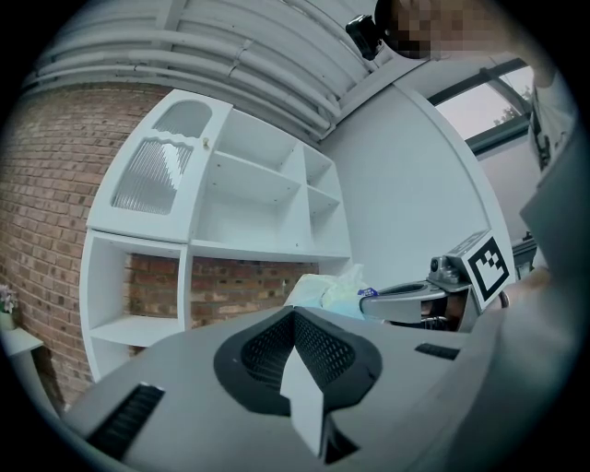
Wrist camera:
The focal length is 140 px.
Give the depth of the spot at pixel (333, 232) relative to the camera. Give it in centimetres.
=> Its depth is about 79 cm.
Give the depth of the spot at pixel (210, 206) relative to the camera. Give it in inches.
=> Maybe 22 in.
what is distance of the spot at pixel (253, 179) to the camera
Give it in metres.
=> That's 0.55 m.
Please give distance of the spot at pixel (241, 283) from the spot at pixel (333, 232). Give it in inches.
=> Estimated: 22 in.
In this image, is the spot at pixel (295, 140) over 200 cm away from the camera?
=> no
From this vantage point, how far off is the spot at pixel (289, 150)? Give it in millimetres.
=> Somewhere near 753 mm.
